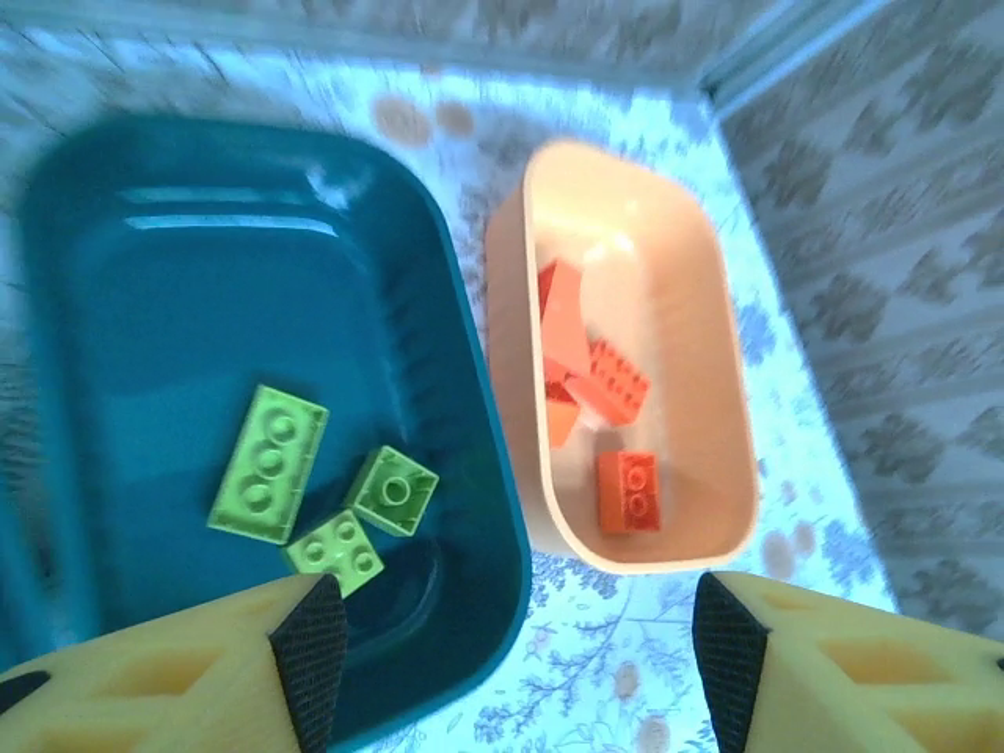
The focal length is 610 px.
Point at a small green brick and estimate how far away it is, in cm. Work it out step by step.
Position in the image: (259, 498)
Edge pixels: (246, 535), (292, 395)
Size in pixels = sqrt((292 - 246)**2 + (535 - 395)**2) = 147 px
Actual size ~ 6.4 cm
Depth = focal length * actual size / size in pixels = 610 * 6.4 / 147 = 26.6 cm
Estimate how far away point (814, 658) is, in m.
0.064
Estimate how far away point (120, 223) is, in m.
0.265
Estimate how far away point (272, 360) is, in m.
0.293
